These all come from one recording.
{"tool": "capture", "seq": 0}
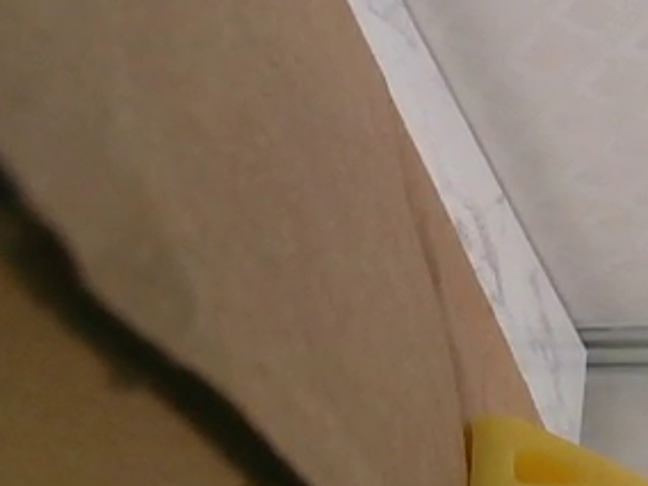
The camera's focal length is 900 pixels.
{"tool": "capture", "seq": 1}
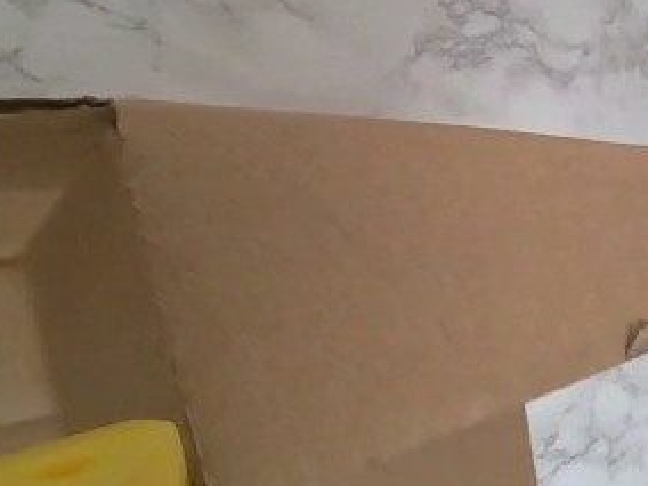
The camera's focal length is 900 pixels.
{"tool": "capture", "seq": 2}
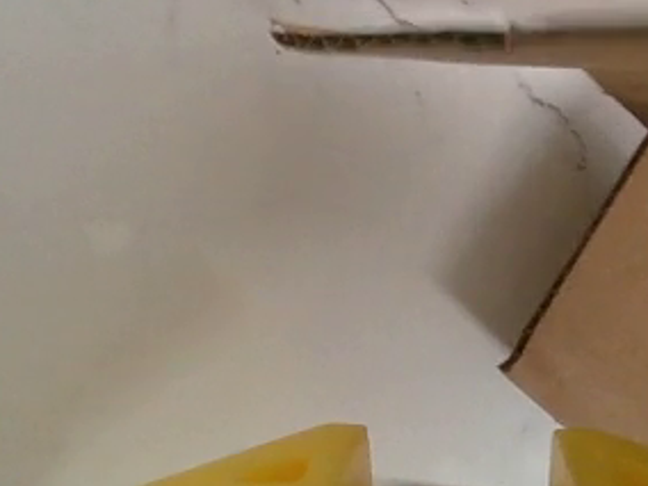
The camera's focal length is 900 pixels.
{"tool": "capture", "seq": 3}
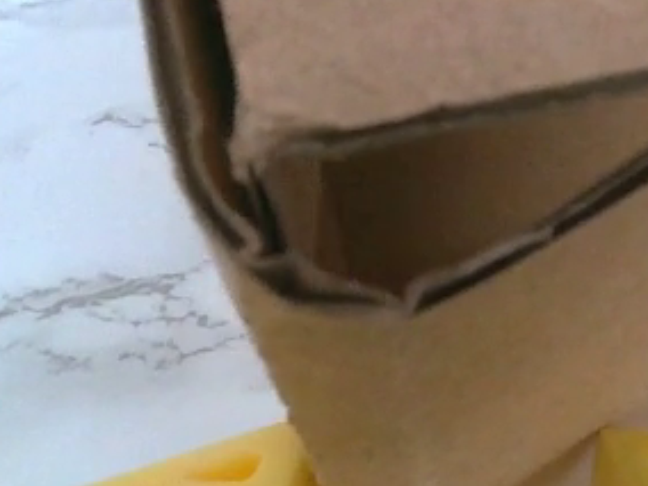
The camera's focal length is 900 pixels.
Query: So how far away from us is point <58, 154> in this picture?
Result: 9.6 inches
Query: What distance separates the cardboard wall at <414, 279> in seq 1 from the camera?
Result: 5.8 inches
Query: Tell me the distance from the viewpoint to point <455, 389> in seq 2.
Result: 5.0 inches
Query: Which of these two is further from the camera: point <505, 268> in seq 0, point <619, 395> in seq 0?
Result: Point <619, 395> in seq 0
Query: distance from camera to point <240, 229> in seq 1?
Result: 4.9 inches
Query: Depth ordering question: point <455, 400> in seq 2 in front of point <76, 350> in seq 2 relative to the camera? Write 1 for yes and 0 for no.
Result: 0
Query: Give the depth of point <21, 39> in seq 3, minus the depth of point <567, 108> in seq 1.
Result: -10.5 inches
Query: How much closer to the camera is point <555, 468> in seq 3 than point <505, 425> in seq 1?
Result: 12.9 inches
